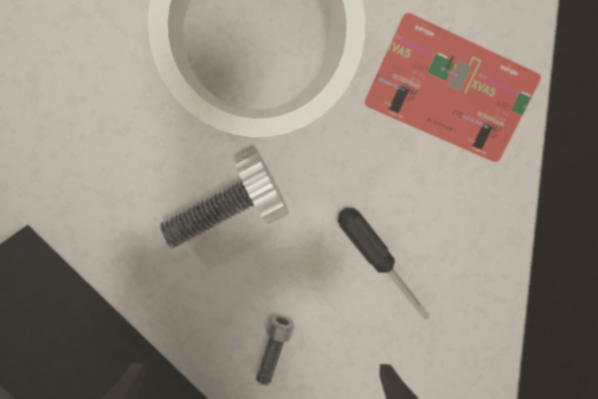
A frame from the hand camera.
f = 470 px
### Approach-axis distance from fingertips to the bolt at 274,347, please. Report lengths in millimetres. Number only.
119

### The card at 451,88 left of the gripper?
No

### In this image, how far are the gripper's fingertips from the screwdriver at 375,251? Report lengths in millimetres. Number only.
135

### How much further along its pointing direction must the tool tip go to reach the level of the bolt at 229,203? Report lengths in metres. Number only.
0.106

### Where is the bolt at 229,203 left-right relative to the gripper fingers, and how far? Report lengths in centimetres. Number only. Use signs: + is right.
-1.8

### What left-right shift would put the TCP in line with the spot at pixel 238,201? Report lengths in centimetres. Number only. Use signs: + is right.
-1.3

